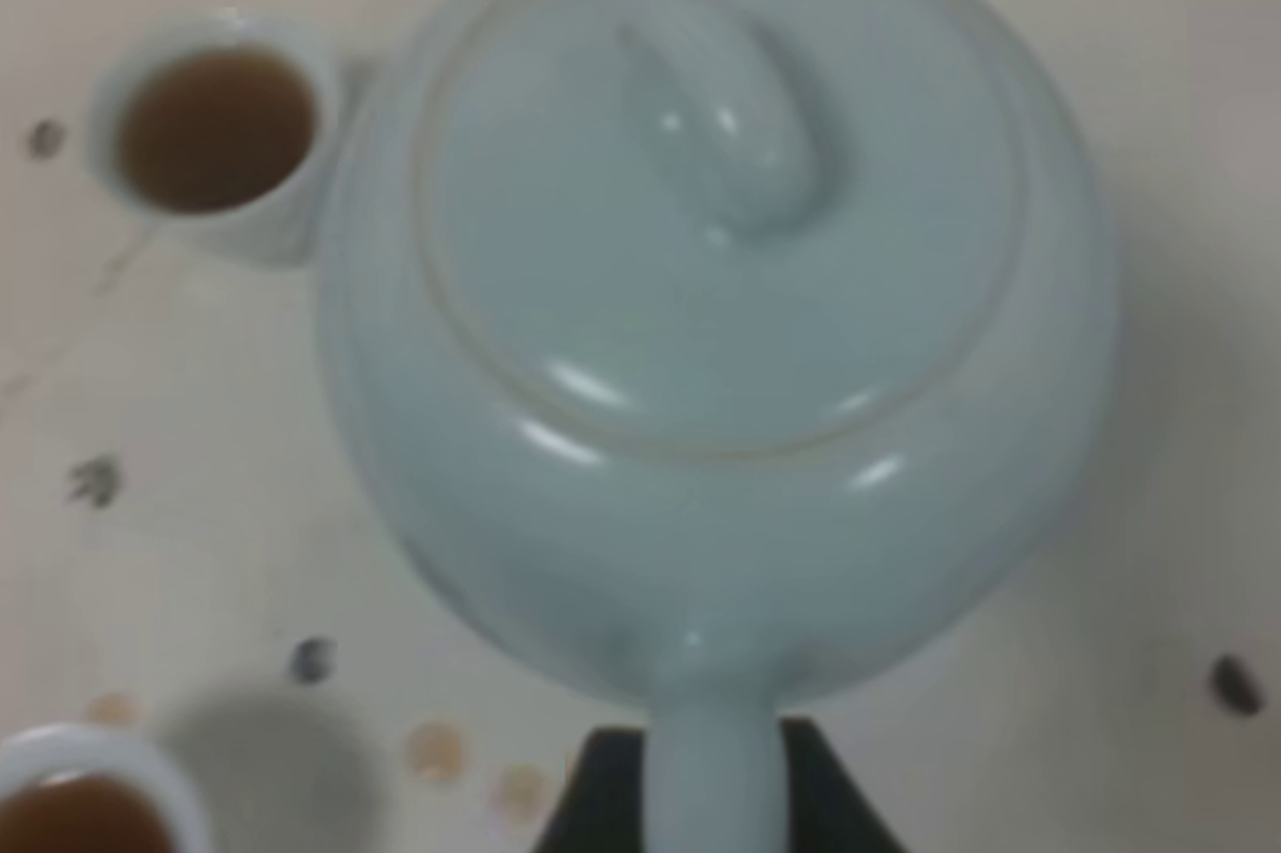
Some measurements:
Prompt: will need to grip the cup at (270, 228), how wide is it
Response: About 5.4cm.

